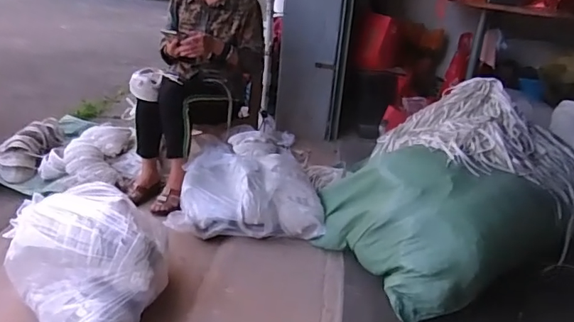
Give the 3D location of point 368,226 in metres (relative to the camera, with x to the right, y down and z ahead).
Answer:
(0.245, 0.198, 1.455)

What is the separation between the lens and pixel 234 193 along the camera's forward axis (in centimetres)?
177.3

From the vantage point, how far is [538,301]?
1.596 meters

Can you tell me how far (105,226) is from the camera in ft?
4.129

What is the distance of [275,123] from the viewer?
9.185ft

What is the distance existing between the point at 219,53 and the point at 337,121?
3.359ft

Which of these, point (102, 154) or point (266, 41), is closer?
point (102, 154)

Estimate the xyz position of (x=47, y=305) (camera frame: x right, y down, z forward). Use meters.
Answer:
(-0.633, 0.382, 1.278)

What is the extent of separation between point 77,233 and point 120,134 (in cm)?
101.2

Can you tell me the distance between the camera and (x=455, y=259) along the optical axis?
4.178ft

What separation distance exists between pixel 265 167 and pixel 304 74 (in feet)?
3.412

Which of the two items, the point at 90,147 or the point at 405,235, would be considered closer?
the point at 405,235

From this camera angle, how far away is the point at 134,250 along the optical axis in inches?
48.20

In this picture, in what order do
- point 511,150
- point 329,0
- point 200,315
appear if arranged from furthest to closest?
point 329,0 → point 511,150 → point 200,315

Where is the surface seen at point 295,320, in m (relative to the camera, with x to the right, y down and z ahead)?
(0.023, 0.446, 1.352)

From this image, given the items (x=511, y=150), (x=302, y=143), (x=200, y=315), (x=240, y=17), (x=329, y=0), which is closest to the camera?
(x=200, y=315)

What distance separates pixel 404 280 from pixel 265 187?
0.603m

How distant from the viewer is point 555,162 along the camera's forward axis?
161.8cm

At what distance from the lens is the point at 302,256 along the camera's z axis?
65.94 inches

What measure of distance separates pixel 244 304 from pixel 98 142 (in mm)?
1155

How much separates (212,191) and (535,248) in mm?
1117

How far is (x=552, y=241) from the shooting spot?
160.8cm

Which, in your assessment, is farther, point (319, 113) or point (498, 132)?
point (319, 113)
